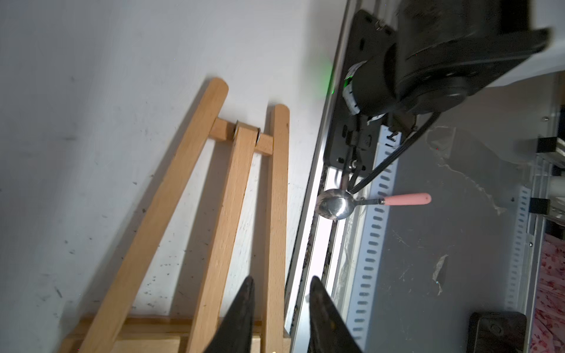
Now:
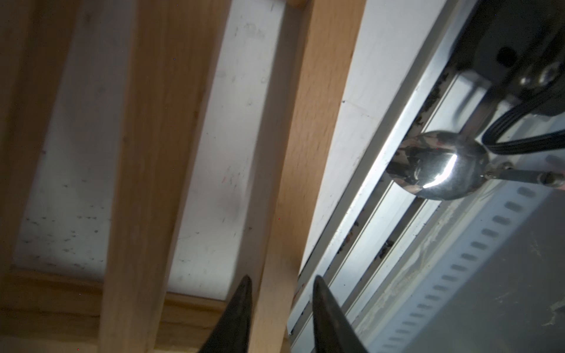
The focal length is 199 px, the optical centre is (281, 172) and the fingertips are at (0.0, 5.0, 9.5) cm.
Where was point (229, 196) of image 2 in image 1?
[243, 237]
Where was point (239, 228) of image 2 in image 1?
[248, 257]
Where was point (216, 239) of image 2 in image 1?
[236, 267]
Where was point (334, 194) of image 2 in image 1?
[294, 227]
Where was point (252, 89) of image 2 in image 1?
[252, 184]
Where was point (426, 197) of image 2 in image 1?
[336, 219]
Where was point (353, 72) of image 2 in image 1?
[290, 172]
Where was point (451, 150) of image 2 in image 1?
[340, 196]
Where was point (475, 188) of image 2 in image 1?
[352, 210]
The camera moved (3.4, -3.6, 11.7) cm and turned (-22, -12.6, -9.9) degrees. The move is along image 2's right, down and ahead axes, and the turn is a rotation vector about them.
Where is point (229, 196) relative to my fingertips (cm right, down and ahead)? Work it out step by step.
Match in image 1: (243, 237)
Lens distortion: small
Corrected for the turn = (243, 237) rotated by (22, 12.6, 9.9) degrees = (285, 155)
Shift in x = 285 - 229 = 56 px
Pixels from centre = 285 - 281 = 4 px
Depth = (focal length · move right - pixels from centre · move ahead) / shift = (199 · 3.4 - 4 · 11.7) / 56 = (676.6 - 46.8) / 56 = 629.8 / 56 = 11.2 cm
Right of the camera = (x - centre x) · depth / focal length = (229 - 281) · 11.2 / 199 = -2.9 cm
Down from the camera = (y - centre y) · depth / focal length = (196 - 172) · 11.2 / 199 = 1.4 cm
From the fingertips = (right, down, depth) - fingertips = (-2.9, 1.4, 11.2) - (0.0, 5.0, 9.5) = (-2.9, -3.6, 1.7) cm
If I closed now, would that point be between the fingertips? no
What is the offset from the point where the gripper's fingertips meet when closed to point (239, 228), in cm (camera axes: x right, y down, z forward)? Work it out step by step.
Match in image 1: (248, 257)
Lens distortion: small, but non-square pixels can throw off triangulation
Depth by eye ≈ 12.1 cm
Right of the camera ≈ -2.5 cm
Down from the camera ≈ 3.2 cm
From the fingertips = (right, down, depth) - fingertips = (-2.5, 3.2, 12.1) - (0.0, 5.0, 9.5) = (-2.5, -1.8, 2.6) cm
If I closed now, would that point be between the fingertips? no
